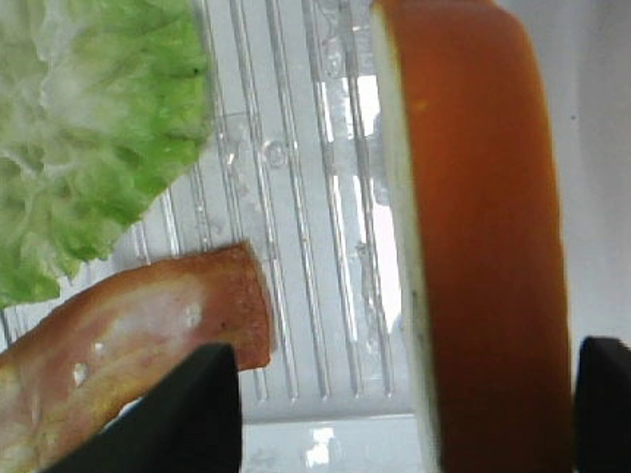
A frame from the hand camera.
1. Taking image rows numbered from the bottom, is the row of the bacon strip located at x=13, y=413 minus the row of the lettuce located at x=72, y=59 negative or positive?
negative
2. In image coordinates where y increases downward, which object has the bigger y value: the bacon strip located at x=13, y=413 or the lettuce located at x=72, y=59?
the bacon strip
3. Right or left: which direction should I push the lettuce located at x=72, y=59 to close its gap with the photo's centre line?
right
4. Suppose the picture is rotated 180 degrees. Which side of the gripper would the bacon strip located at x=13, y=413 then be on, left or right?
right
5. If you stood in front of the camera facing into its lens, which hand would be on the side of the bacon strip located at x=13, y=413: left or right?
right
6. If a perception system reported the lettuce located at x=72, y=59's side relative to the gripper in the camera view without error, which side would it report, right or left?
left
